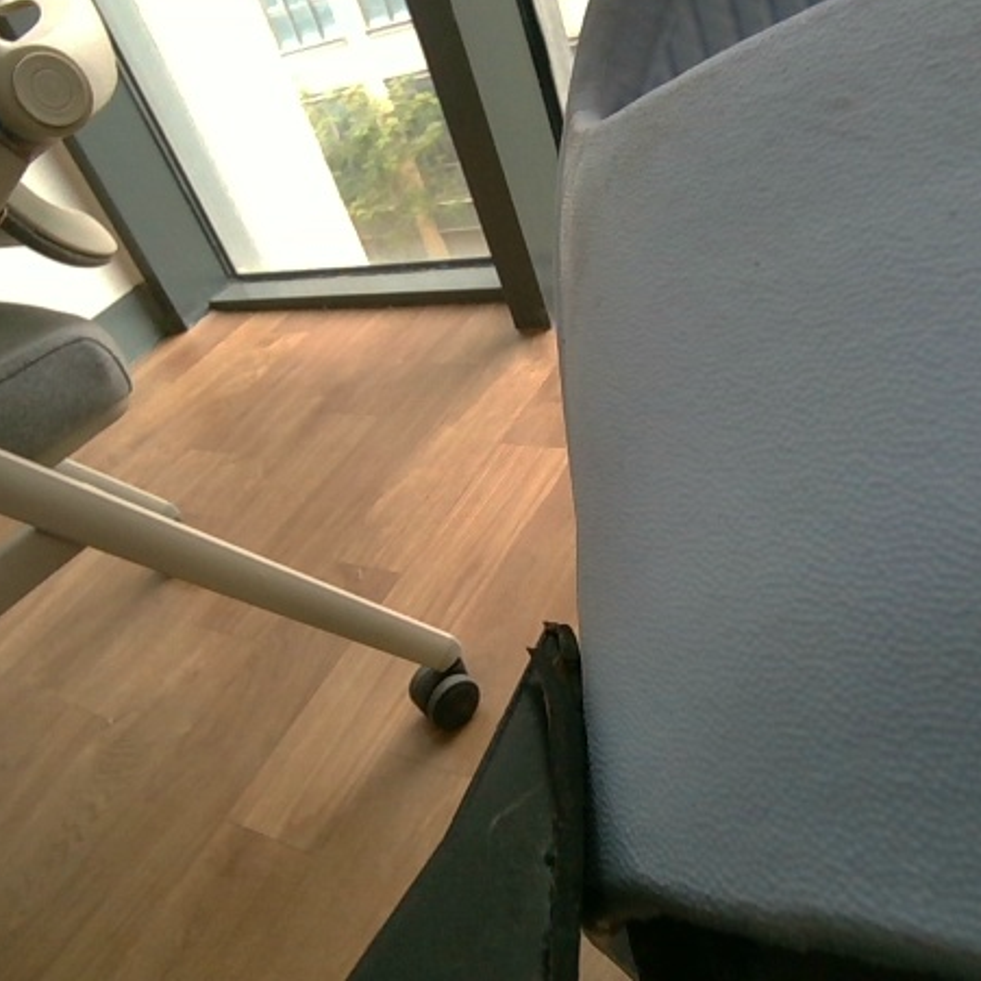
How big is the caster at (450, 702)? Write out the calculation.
Actual size ≈ 5.8 cm
Opposite edges: (429, 668), (465, 725)
Size in pixels = sqrt((465 - 429)^2 + (725 - 668)^2) = 67 px
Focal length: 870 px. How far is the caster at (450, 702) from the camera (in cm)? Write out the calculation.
Depth = focal length * actual size / size in pixels = 870 * 5.8 / 67 = 75.3 cm
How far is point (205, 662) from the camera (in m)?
0.929
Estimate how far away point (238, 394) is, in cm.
146.6
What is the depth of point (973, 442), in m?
0.059
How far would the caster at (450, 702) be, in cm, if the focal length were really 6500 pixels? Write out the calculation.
Depth = focal length * actual size / size in pixels = 6500 * 5.8 / 67 = 562.7 cm
